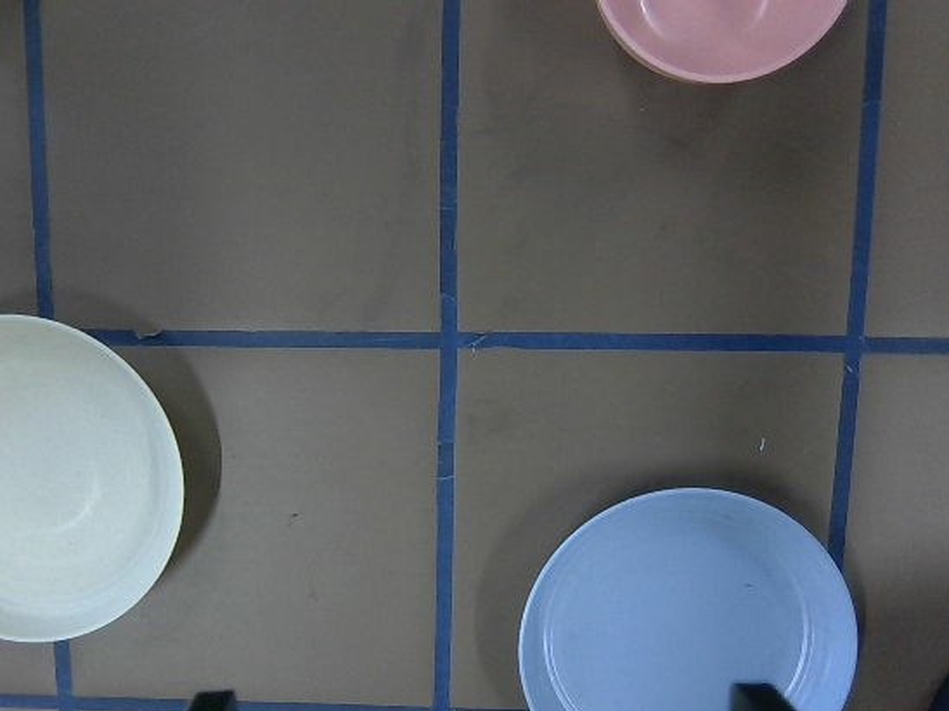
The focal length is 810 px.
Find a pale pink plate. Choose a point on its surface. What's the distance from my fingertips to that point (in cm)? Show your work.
Where the fingertips would meet: pixel (478, 704), depth: about 16.0 cm
Pale pink plate: pixel (710, 42), depth: about 44.7 cm
Ahead = object depth - fingertip depth = 44.7 - 16.0 = 28.7 cm
Right of the fingertips: about 15.0 cm
Down from the fingertips: about -26.5 cm
Straight-line distance = sqrt(ahead^2 + right^2 + down^2) = sqrt(28.7^2 + 15.0^2 + (-26.5)^2) = 41.8 cm
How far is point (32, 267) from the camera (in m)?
0.491
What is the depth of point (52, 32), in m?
0.471
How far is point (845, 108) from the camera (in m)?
0.456
